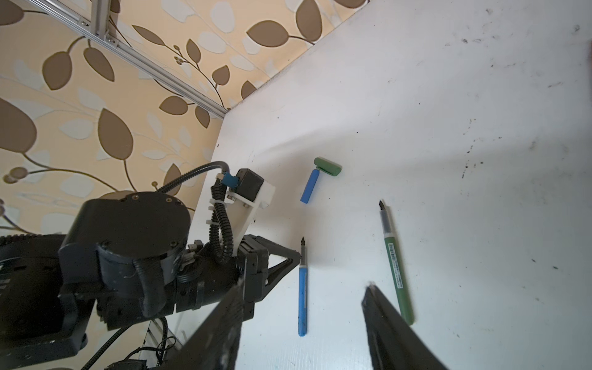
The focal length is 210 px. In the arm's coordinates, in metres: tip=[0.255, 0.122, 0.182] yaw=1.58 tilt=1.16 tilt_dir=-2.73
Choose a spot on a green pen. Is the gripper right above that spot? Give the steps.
Green pen: pixel (389, 235)
Where the gripper would land: (417, 304)
Offset right in the picture ≈ -0.009 m
Offset up in the picture ≈ 0.066 m
Picture right, in the arm's axes = (cos(yaw), sin(yaw)) = (cos(1.58), sin(1.58)) = (-0.009, 1.000)
Picture up, in the arm's axes = (-sin(yaw), cos(yaw)) = (-1.000, -0.009)
Move = offset right × picture right + offset up × picture up = -0.009 × (-0.009, 1.000) + 0.066 × (-1.000, -0.009) = (-0.066, -0.010) m
Target = tip + move = (0.255, 0.122) + (-0.066, -0.010) = (0.189, 0.112) m
Distance to move = √((-0.066)² + (-0.010)²) = 0.067 m
Lined up (within 0.02 m)? 0.067 ≥ 0.02, so no
